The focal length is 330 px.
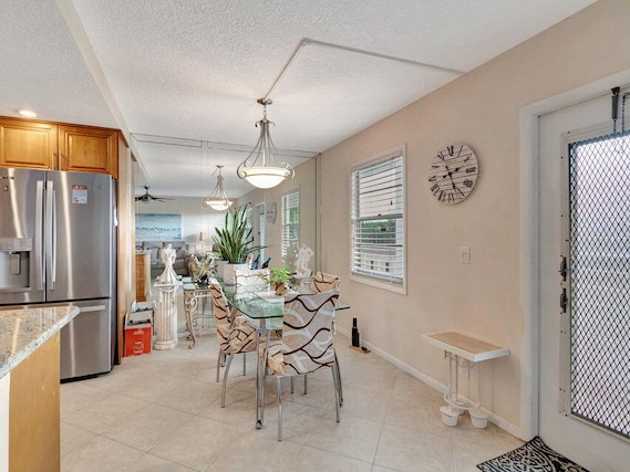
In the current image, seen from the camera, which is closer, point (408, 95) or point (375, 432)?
point (375, 432)

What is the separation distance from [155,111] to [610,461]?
4.18m

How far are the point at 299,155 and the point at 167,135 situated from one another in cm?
178

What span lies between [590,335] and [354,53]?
223 cm

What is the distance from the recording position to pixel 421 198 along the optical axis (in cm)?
303

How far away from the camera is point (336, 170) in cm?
449

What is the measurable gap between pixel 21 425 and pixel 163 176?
4396mm

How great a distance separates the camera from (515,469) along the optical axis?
1.86m

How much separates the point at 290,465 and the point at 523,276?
1810mm

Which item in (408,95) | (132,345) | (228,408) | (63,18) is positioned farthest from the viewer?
(132,345)

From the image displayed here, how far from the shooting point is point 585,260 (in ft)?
6.22

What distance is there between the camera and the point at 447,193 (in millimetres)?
2705

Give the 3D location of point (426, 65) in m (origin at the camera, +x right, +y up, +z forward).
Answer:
(0.82, 1.25, 2.45)

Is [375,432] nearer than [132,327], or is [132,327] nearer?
[375,432]

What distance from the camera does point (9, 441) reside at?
104 centimetres

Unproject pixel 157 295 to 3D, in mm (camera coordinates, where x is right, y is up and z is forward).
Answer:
(-1822, -691, 3789)

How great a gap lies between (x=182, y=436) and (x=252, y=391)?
2.32 feet

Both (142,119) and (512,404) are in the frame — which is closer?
(512,404)

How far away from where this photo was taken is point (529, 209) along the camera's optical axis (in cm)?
211

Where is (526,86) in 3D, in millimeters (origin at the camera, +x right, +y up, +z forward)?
(1342, 951, 2139)

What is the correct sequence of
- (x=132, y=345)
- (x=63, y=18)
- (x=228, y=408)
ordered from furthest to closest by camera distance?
(x=132, y=345) > (x=228, y=408) > (x=63, y=18)

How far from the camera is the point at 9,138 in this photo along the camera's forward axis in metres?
2.92

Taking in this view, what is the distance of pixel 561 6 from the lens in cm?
181
